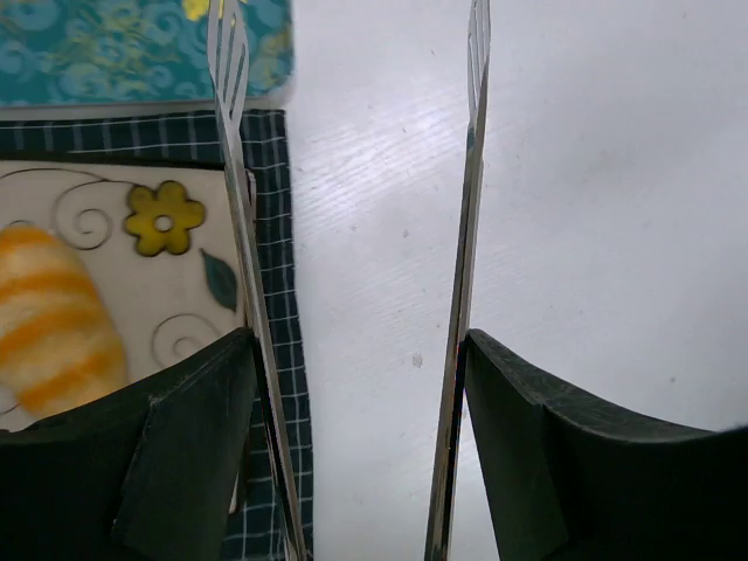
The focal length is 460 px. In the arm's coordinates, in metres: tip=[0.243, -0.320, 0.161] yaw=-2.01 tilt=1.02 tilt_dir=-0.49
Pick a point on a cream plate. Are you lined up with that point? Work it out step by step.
Cream plate: pixel (106, 263)
Going straight down, the gripper lands at: (347, 340)
Error right in the picture ≈ -0.146 m
Error up in the picture ≈ 0.046 m
Picture right, in the arm's axes = (cos(yaw), sin(yaw)) = (cos(-2.01), sin(-2.01)) = (-0.425, -0.905)
Picture up, in the arm's axes = (-sin(yaw), cos(yaw)) = (0.905, -0.425)
Move = error right · picture right + error up · picture up = -0.146 · (-0.425, -0.905) + 0.046 · (0.905, -0.425) = (0.104, 0.113) m
Target = tip + move = (0.243, -0.320) + (0.104, 0.113) = (0.347, -0.207) m
Distance to move = √(0.104² + 0.113²) = 0.154 m
Lined up (within 0.02 m)? 0.154 ≥ 0.02, so no
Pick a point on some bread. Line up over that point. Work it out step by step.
Bread: pixel (50, 323)
Going straight down, the gripper lands at: (347, 340)
Error right in the picture ≈ -0.158 m
Error up in the picture ≈ 0.009 m
Picture right, in the arm's axes = (cos(yaw), sin(yaw)) = (cos(-2.01), sin(-2.01)) = (-0.425, -0.905)
Picture up, in the arm's axes = (-sin(yaw), cos(yaw)) = (0.905, -0.425)
Move = error right · picture right + error up · picture up = -0.158 · (-0.425, -0.905) + 0.009 · (0.905, -0.425) = (0.075, 0.139) m
Target = tip + move = (0.243, -0.320) + (0.075, 0.139) = (0.318, -0.181) m
Distance to move = √(0.075² + 0.139²) = 0.158 m
Lined up to begin with (within 0.02 m)? 0.158 ≥ 0.02, so no
